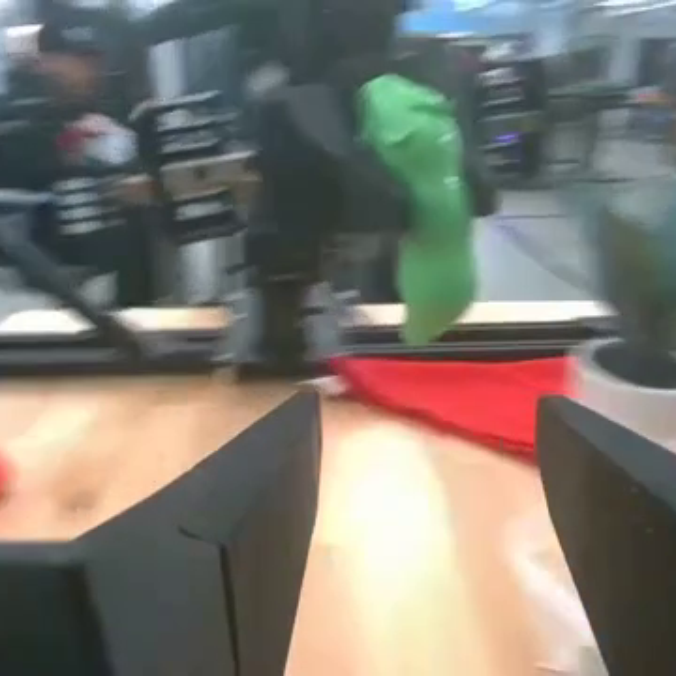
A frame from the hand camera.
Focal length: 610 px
Question: Is the gripper located left or right of the plant at (x=650, y=376) in the camera view?
Answer: Left.

Question: From the viewpoint of the camera, is the plant at (x=650, y=376) to the right or left of the red cloth at (x=472, y=399)?
Answer: Right.

Question: Would the fingertips move past the red cloth at (x=472, y=399) with the gripper advancing 17 centimeters?
Answer: No.

